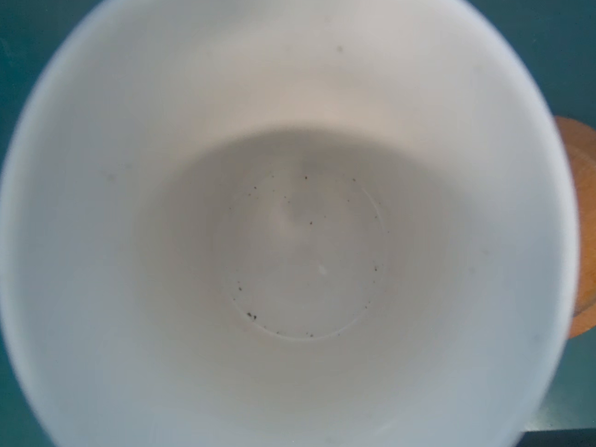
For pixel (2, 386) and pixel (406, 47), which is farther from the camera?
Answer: pixel (2, 386)
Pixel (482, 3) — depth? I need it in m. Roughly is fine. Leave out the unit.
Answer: 0.16
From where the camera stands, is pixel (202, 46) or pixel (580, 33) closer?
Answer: pixel (202, 46)
